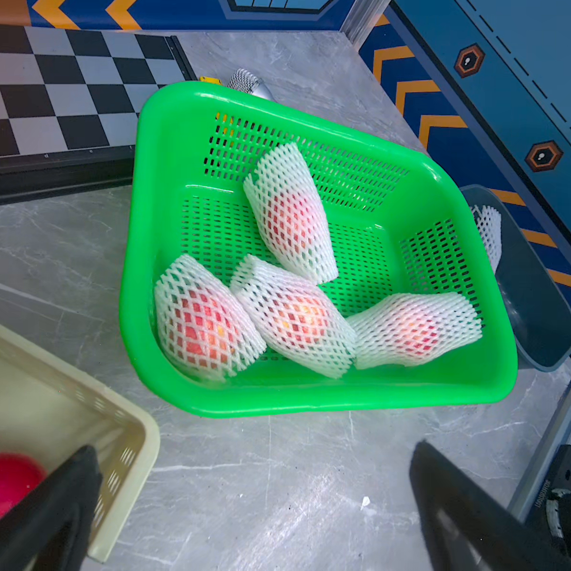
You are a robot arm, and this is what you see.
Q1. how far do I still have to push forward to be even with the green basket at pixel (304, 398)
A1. 9.5 centimeters.

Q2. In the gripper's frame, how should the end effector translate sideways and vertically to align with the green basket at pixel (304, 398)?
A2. 3.1 centimeters to the right; 7.4 centimeters down.

